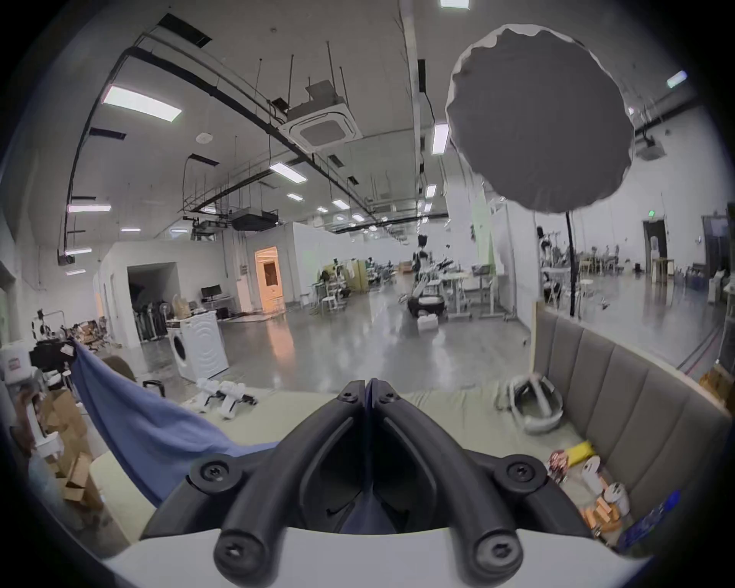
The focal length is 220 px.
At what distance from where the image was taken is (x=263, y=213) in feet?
21.443

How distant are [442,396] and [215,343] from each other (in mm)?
2830

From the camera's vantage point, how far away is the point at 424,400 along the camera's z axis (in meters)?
0.915

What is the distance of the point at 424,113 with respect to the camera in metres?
4.430

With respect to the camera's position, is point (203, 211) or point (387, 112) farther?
point (203, 211)

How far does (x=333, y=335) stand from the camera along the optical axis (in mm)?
3880

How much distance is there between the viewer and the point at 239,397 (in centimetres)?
94.5

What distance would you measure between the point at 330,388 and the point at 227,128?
20.480 feet

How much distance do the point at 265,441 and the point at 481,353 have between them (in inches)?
89.88

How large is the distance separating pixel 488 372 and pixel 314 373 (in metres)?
1.886

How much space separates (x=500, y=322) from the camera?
119.34 inches

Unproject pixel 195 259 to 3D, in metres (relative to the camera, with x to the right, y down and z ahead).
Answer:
(-5.859, -1.192, 5.874)

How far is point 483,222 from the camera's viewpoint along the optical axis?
3.457 meters

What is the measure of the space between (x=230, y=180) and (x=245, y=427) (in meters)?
7.985

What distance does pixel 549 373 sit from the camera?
0.666m

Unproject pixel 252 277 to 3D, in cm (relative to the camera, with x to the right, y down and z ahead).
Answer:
(-427.9, -64.6, 740.0)

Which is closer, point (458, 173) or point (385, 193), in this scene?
point (458, 173)

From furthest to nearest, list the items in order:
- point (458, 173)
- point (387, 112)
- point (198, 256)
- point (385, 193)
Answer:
point (385, 193), point (198, 256), point (458, 173), point (387, 112)

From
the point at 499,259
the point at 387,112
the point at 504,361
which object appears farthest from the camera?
the point at 387,112

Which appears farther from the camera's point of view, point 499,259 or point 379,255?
point 379,255

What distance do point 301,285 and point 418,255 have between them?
14.845 ft

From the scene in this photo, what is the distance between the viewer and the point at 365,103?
4.103 m

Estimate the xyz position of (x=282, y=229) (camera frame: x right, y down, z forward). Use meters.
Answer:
(-3.039, -2.323, 7.173)
